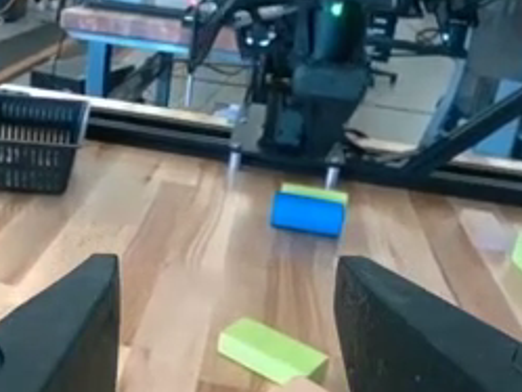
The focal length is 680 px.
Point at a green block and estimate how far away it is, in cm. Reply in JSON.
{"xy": [254, 344], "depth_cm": 41.9}
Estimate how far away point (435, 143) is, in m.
0.74
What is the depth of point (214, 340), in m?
0.44
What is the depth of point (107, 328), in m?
0.09
